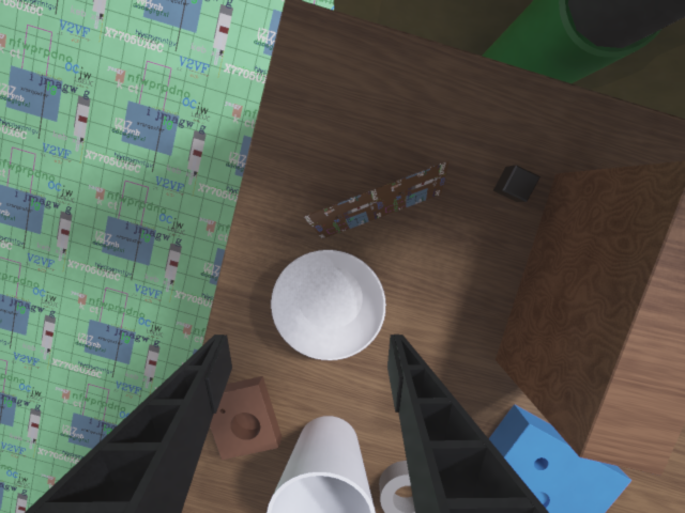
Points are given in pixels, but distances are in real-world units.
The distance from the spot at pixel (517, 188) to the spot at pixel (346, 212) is 14.5 cm.
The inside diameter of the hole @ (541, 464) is 1.4 cm.
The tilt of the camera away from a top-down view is 10 deg.
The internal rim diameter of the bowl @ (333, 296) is 9.8 cm.
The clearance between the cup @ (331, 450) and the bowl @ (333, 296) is 7.0 cm.
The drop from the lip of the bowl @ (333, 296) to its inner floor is 2.6 cm.
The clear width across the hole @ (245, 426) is 3.0 cm.
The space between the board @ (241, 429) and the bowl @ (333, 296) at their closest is 5.7 cm.
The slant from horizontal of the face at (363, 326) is 49 deg.
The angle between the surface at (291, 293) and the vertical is 45 deg.
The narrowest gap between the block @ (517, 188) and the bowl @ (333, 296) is 12.8 cm.
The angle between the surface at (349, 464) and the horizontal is 82 deg.
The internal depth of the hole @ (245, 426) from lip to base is 1.6 cm.
